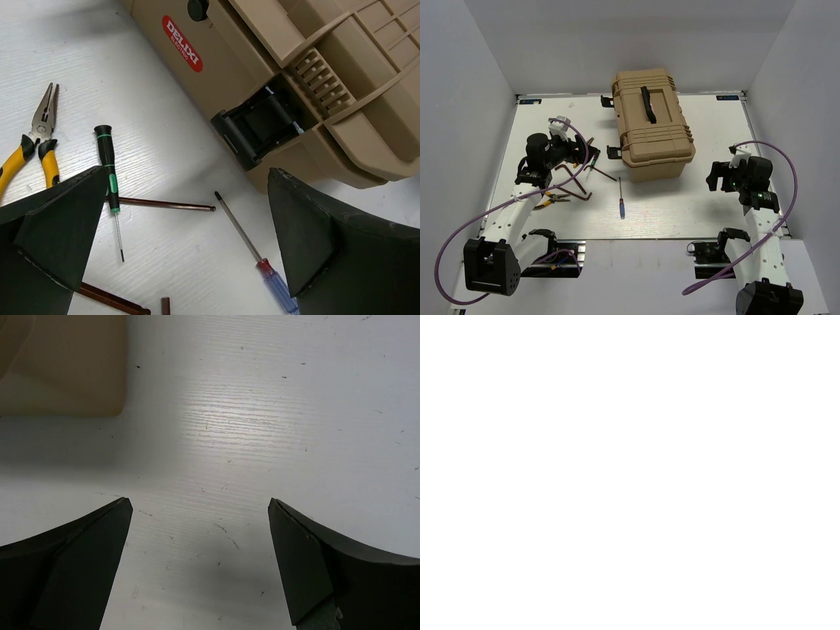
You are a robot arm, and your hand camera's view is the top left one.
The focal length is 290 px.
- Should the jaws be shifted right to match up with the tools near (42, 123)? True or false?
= False.
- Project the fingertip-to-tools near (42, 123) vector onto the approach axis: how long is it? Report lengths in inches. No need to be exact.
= 5
